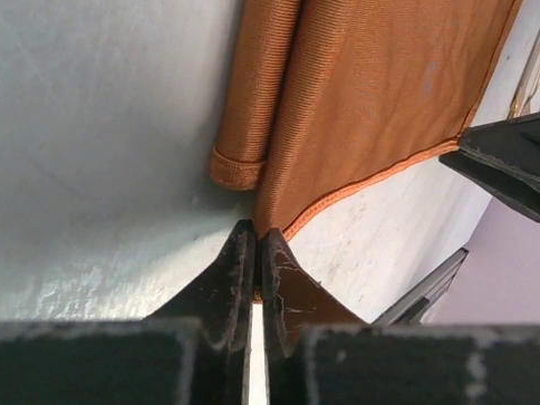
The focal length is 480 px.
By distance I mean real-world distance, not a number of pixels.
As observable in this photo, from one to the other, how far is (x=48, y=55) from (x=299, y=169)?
0.263 ft

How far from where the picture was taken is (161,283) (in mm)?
143

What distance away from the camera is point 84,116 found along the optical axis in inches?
3.63

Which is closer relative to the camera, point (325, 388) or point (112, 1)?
point (325, 388)

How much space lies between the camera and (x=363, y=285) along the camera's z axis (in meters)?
0.35

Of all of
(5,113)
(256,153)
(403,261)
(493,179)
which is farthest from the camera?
(403,261)

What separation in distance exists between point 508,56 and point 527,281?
51.4cm

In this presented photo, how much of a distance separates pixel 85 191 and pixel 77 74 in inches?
1.04

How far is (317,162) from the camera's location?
0.512 ft

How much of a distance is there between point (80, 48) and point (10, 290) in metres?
0.05

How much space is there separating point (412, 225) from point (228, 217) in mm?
257

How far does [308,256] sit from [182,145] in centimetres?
12.4

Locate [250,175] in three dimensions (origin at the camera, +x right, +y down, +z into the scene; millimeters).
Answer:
(-5, -7, 131)

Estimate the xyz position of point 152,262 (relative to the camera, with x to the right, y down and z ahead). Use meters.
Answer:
(-0.033, 0.017, 0.134)

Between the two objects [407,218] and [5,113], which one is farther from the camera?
[407,218]

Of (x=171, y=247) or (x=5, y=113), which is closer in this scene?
(x=5, y=113)

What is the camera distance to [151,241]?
0.13 metres

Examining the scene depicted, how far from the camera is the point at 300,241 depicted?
213 mm

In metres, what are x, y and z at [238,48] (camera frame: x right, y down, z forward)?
(-0.008, -0.038, 0.115)

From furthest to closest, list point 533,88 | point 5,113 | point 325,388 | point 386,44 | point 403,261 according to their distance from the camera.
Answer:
point 533,88
point 403,261
point 386,44
point 5,113
point 325,388

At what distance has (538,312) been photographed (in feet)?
2.48

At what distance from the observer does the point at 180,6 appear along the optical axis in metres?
0.10

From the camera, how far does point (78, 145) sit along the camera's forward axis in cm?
9.5
